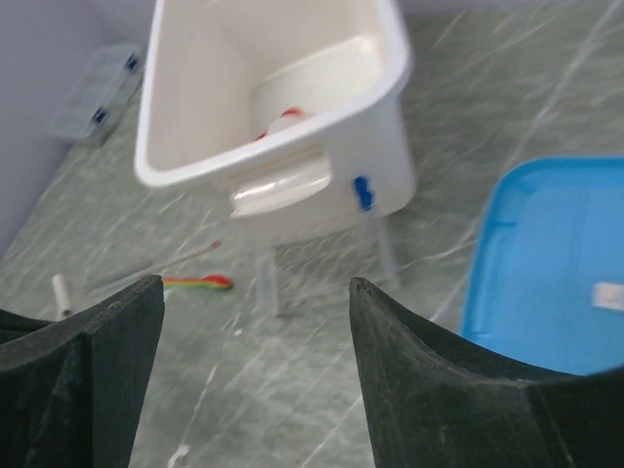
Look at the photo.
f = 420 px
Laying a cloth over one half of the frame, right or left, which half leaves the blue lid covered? right
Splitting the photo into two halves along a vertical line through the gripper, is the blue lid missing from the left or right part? left
